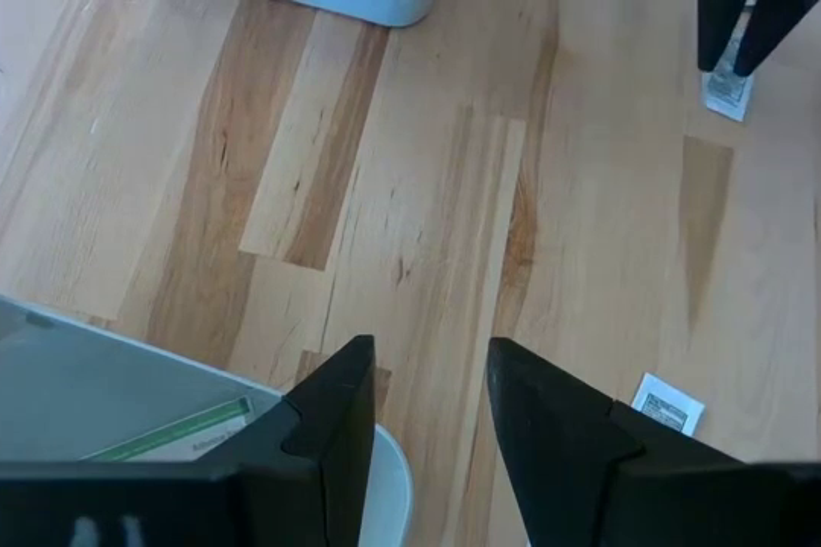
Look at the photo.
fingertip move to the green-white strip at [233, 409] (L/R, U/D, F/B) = left: 3.2 in, down: 3.0 in and forward: 3.5 in
